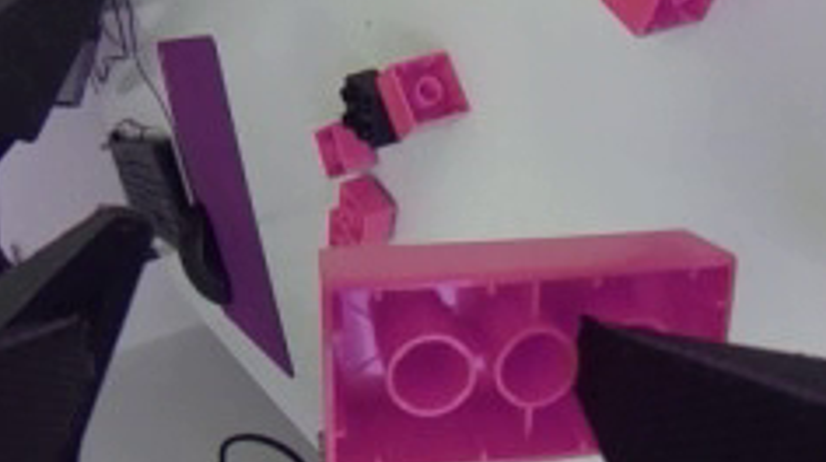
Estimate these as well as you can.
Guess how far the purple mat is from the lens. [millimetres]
Estimated at 805 mm.
